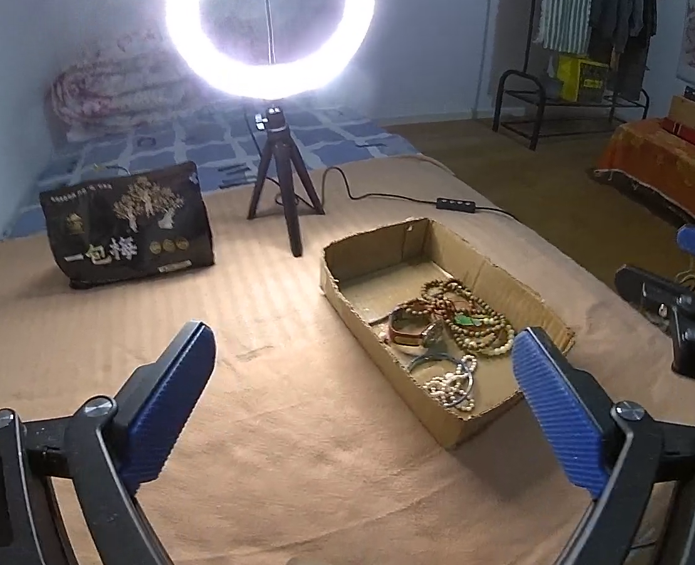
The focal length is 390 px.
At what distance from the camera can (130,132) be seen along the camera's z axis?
994 mm

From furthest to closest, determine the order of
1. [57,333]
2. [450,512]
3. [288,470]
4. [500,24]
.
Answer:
[500,24] → [57,333] → [288,470] → [450,512]

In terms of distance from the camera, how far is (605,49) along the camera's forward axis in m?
1.708

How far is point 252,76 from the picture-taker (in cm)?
42.6

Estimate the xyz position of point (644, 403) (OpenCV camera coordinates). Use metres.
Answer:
(0.331, 0.155, 0.329)

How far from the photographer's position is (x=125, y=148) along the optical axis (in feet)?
2.918

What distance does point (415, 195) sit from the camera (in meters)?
0.679

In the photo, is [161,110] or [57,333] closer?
[57,333]

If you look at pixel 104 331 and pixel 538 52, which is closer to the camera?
pixel 104 331

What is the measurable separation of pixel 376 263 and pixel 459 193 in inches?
11.70

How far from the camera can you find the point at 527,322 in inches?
15.66

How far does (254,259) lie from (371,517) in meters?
0.372

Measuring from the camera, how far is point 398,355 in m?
0.400

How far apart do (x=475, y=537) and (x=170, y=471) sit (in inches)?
10.34

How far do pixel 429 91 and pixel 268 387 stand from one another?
2.006 metres

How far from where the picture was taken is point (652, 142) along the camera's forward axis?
3.893 ft

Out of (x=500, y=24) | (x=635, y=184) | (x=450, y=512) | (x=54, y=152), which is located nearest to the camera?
(x=450, y=512)

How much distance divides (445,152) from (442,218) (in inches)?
48.45

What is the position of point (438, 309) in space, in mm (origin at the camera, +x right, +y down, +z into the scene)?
(103, 32, 431)

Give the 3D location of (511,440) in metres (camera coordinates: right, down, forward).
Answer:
(0.151, 0.155, 0.322)

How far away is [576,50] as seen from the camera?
1631 millimetres

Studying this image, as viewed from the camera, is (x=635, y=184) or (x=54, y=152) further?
(x=635, y=184)

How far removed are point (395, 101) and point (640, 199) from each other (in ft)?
4.436
